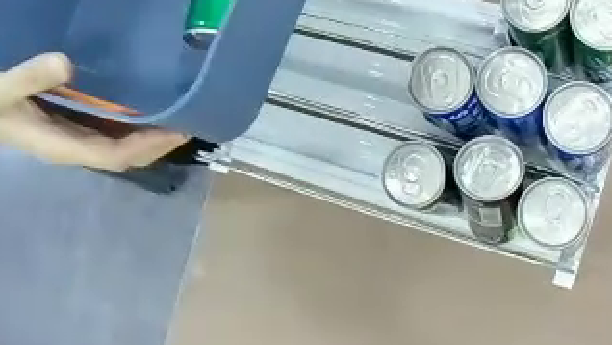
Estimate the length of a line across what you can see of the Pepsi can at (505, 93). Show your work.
True size ≈ 4.9 cm
Edge pixels: (478, 88), (544, 100)
Size in the image = √((544 − 478)² + (100 − 88)²) = 67 px
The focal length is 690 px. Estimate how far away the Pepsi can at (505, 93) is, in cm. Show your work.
Distance = focal length × true size ÷ size in the image = 690 × 4.9 ÷ 67 = 50.5 cm
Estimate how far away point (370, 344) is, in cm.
64.6
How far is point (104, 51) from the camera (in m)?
0.486
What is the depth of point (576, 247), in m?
0.585
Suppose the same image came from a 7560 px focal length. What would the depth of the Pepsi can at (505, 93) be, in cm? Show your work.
Distance = focal length × true size ÷ size in the image = 7560 × 4.9 ÷ 67 = 552.9 cm
